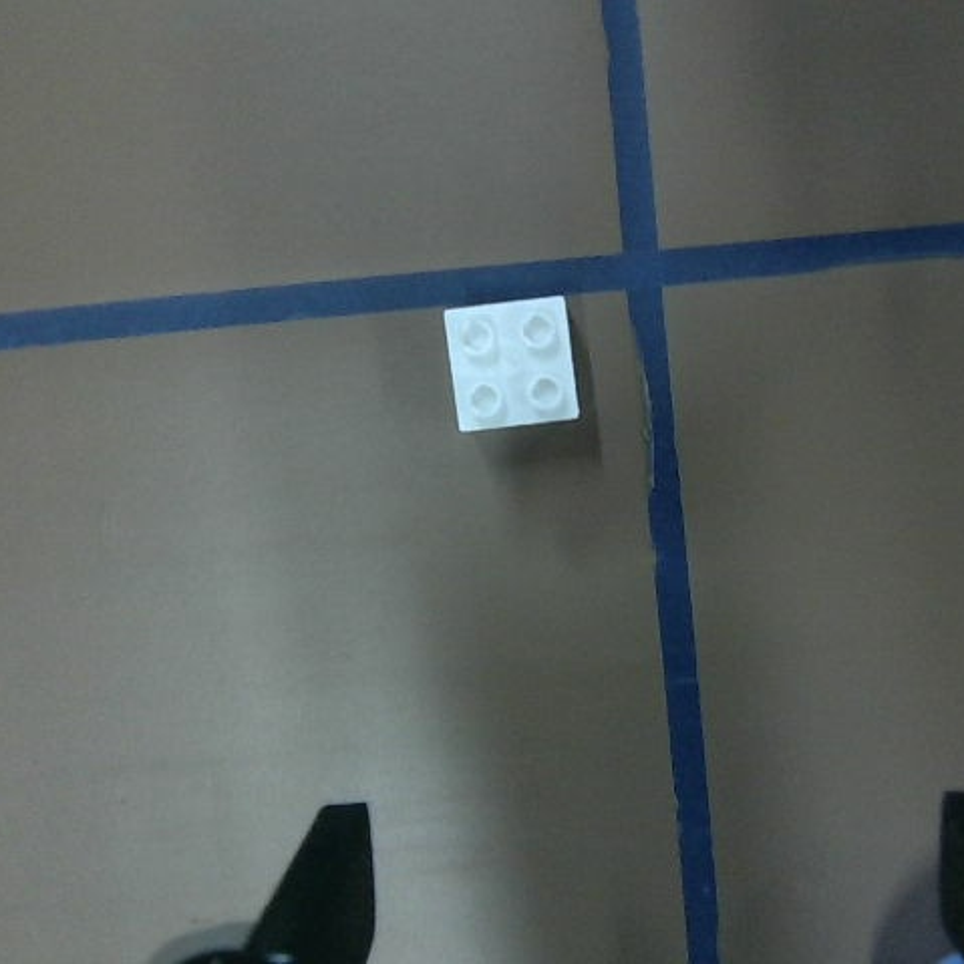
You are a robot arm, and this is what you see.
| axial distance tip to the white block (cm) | 9 |
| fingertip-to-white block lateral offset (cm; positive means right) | -3 |
